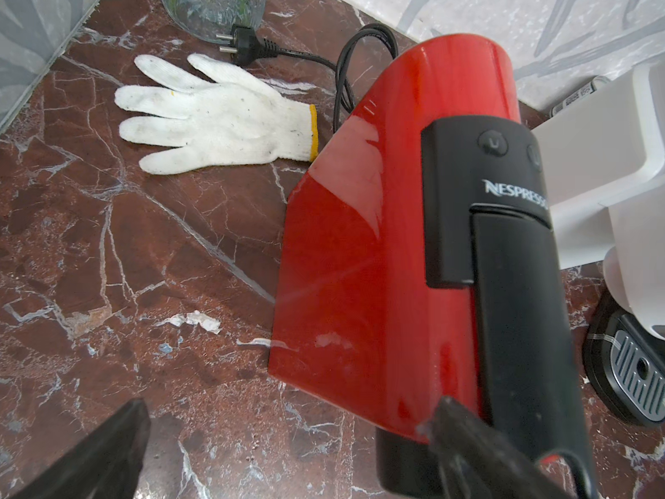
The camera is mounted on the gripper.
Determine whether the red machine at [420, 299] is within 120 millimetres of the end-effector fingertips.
Yes.

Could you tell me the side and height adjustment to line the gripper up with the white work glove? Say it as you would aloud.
Sixty-six millimetres to the left, sixty-six millimetres up.

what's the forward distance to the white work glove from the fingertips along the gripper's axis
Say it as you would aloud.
Two hundred seventy-three millimetres.

